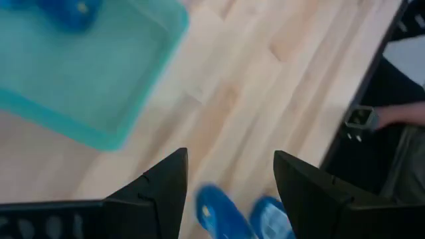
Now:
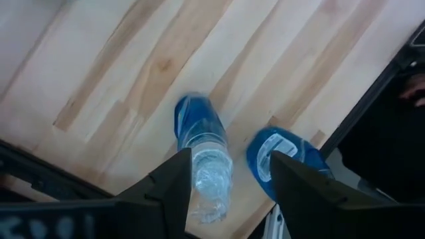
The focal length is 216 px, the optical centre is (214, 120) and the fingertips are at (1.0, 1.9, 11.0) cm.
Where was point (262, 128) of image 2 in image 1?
[258, 198]
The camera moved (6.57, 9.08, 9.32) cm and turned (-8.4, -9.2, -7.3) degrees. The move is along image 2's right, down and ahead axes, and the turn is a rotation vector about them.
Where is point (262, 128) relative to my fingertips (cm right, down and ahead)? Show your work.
In image 1: (258, 198)
Lens distortion: small
Corrected for the turn = (258, 198) rotated by (8.4, 9.2, 7.3) degrees = (284, 173)
Parallax in y = 173 − 128 = 45 px
Pixels from centre = 173 − 120 = 53 px
Depth = (focal length × move down − pixels from centre × move ahead) ÷ parallax = (216 × 9.08 − 53 × 9.32) ÷ 45 = (1961.28 − 493.96) ÷ 45 = 1467.32 ÷ 45 = 32.6 cm
Right of the camera = (x − centre x) × depth ÷ focal length = (262 − 214) × 32.6 ÷ 216 = 7.2 cm
Down from the camera = (y − centre y) × depth ÷ focal length = (128 − 120) × 32.6 ÷ 216 = 1.2 cm
Offset = (right, down, depth) − fingertips = (7.2, 1.2, 32.6) − (1.0, 1.9, 11.0) = (6.2, -0.7, 21.6) cm
If I closed now, would that point be between the fingertips? no
